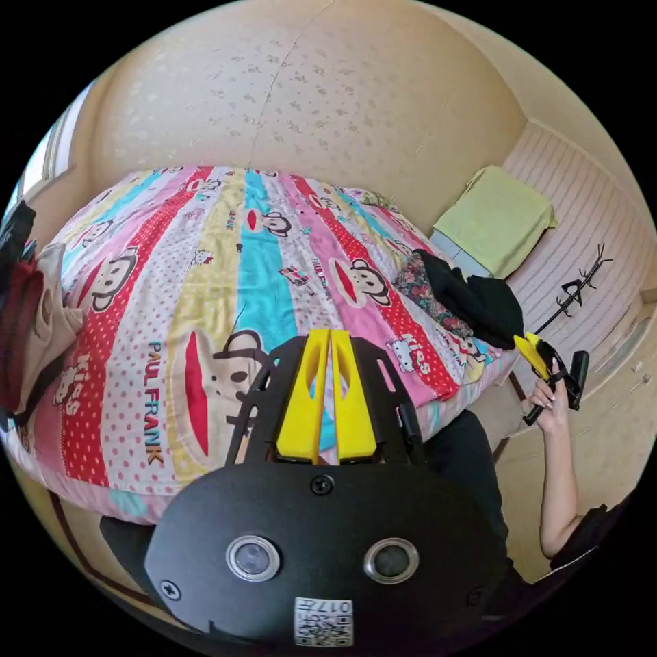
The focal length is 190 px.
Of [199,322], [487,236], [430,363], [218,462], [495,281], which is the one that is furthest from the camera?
[487,236]

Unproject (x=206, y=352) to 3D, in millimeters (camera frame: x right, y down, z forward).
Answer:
(-196, 28, 270)

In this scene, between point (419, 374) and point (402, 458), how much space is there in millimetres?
400

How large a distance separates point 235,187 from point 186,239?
61.7cm

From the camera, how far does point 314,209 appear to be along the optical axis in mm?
885

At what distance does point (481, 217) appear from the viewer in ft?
4.932

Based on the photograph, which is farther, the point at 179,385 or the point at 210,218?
the point at 210,218

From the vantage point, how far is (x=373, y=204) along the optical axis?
1.351m

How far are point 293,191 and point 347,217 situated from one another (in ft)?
1.303

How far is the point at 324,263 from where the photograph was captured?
0.581 meters

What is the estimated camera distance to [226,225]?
1.670 feet

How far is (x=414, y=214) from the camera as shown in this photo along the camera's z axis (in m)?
1.802

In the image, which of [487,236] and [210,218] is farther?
[487,236]

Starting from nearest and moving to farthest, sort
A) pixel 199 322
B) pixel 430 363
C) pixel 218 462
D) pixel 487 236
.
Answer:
1. pixel 218 462
2. pixel 199 322
3. pixel 430 363
4. pixel 487 236

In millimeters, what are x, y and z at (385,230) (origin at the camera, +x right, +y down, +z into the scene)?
(340, -635, 1057)

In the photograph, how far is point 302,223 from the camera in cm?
71.2

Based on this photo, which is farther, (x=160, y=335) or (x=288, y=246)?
(x=288, y=246)

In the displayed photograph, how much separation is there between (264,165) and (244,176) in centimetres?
35.1

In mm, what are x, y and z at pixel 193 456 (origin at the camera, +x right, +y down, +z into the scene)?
(-175, 155, 181)

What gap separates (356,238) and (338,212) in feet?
1.063

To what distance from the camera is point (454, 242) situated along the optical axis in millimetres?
1837

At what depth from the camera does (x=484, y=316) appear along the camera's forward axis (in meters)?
0.605

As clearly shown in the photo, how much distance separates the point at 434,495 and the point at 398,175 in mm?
2172
